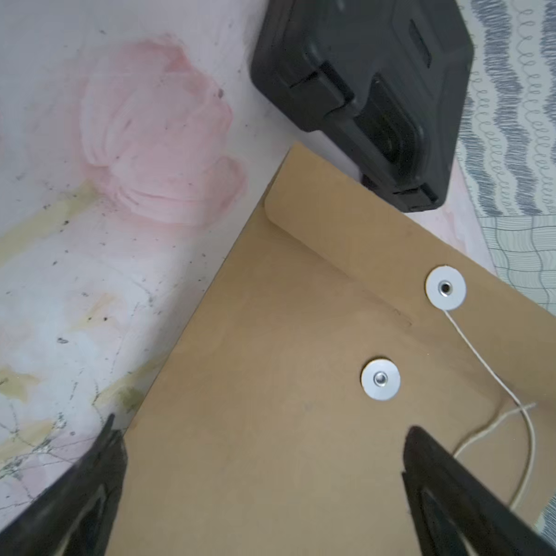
Tell me the horizontal and vertical moves to align the end effector with the black tool case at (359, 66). Answer in inches. A rough figure will do. Format: JSON Count right and down as positive.
=> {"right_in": 3, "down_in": -4}
How far must you still advance to be level with the black tool case in inches? A rough figure will do. Format: JSON
=> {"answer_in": 8}
